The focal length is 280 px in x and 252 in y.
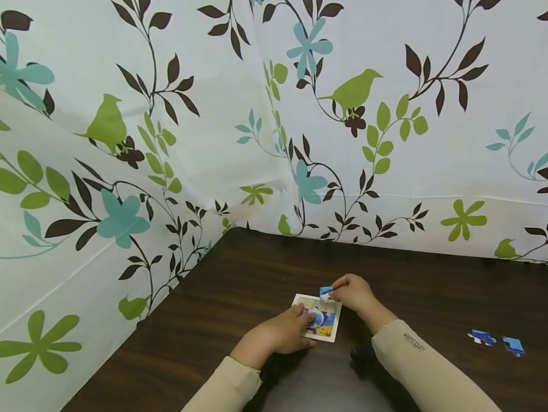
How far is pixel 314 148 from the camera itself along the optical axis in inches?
22.66

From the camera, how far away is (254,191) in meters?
0.776

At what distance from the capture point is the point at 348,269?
0.735 m

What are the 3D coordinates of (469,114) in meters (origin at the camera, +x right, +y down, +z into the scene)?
(0.354, -0.186, 0.461)

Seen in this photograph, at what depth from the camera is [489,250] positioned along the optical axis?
633 millimetres

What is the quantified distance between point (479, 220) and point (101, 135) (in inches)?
29.41

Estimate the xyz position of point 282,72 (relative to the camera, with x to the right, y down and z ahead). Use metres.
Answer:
(0.017, -0.270, 0.509)

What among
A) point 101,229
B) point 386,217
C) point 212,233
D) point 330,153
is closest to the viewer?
point 101,229

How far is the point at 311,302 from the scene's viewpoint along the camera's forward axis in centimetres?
62.7

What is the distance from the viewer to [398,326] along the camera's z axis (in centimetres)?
42.0

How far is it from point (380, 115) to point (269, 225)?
472 millimetres

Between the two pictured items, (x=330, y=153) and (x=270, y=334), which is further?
(x=330, y=153)

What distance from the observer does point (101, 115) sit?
438 millimetres

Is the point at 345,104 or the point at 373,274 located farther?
the point at 373,274

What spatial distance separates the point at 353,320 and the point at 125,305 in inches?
18.08

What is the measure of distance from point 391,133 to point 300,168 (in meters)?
0.206

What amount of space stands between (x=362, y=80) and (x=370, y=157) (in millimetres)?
163

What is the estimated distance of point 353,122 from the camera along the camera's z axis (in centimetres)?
52.3

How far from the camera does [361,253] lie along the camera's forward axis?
0.787m

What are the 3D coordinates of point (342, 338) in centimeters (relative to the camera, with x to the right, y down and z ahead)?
(14.0, 29.8, 55.3)

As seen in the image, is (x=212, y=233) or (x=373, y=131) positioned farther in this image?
(x=212, y=233)

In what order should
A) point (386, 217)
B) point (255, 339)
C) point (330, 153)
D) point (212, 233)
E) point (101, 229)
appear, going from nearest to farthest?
1. point (255, 339)
2. point (101, 229)
3. point (330, 153)
4. point (386, 217)
5. point (212, 233)

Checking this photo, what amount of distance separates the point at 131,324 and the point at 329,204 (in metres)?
0.500
